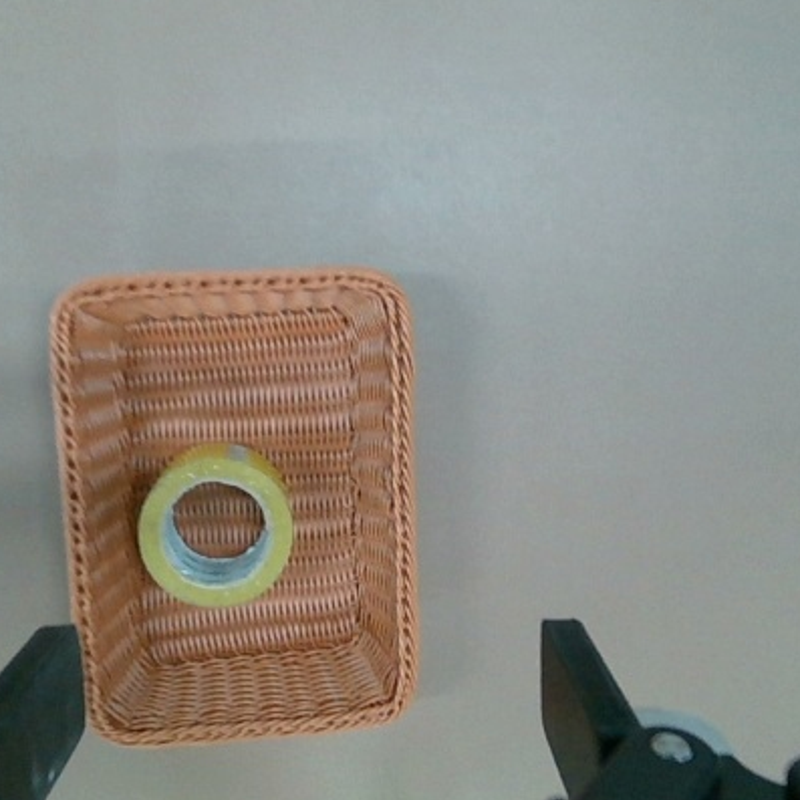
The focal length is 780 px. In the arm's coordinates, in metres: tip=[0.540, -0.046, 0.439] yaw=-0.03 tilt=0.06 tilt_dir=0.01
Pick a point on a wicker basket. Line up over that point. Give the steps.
Wicker basket: pixel (289, 363)
Spot straight below the gripper: (310, 366)
Offset right in the image: about -0.016 m
Offset up in the image: about 0.003 m
Image right, in the arm's axes = (cos(yaw), sin(yaw)) = (cos(-0.03), sin(-0.03)) = (1.000, -0.030)
Image up, in the arm's axes = (-sin(yaw), cos(yaw)) = (0.030, 1.000)
Move = offset right * image right + offset up * image up = -0.016 * (1.000, -0.030) + 0.003 * (0.030, 1.000) = (-0.016, 0.003) m
New position = tip + move = (0.540, -0.046) + (-0.016, 0.003) = (0.524, -0.043) m
Length of the move = sqrt((-0.016)^2 + 0.003^2) = 0.016 m
Lined up to begin with (within 0.02 m)? 0.016 < 0.02, so yes
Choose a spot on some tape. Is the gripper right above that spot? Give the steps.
Tape: pixel (208, 581)
Spot straight below the gripper: (310, 366)
Offset right in the image: about -0.077 m
Offset up in the image: about -0.154 m
Image right, in the arm's axes = (cos(yaw), sin(yaw)) = (cos(-0.03), sin(-0.03)) = (1.000, -0.030)
Image up, in the arm's axes = (-sin(yaw), cos(yaw)) = (0.030, 1.000)
Move = offset right * image right + offset up * image up = -0.077 * (1.000, -0.030) + (-0.154) * (0.030, 1.000) = (-0.082, -0.152) m
New position = tip + move = (0.540, -0.046) + (-0.082, -0.152) = (0.458, -0.198) m
Length of the move = sqrt((-0.082)^2 + (-0.152)^2) = 0.173 m
Lined up (within 0.02 m)? 0.173 >= 0.02, so no
